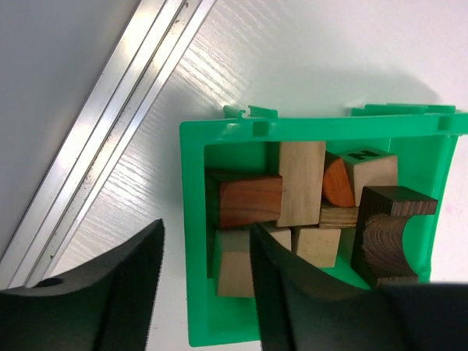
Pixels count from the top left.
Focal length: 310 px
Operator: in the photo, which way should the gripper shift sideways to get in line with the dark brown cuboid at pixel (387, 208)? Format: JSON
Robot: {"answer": "right"}
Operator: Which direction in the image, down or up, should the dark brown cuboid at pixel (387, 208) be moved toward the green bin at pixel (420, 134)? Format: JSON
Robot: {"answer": "up"}
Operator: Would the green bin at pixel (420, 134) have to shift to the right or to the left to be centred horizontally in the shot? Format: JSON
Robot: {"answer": "left"}
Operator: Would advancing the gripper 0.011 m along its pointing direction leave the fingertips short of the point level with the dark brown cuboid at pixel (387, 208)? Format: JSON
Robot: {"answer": true}
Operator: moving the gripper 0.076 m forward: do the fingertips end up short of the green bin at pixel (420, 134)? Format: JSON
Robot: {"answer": false}
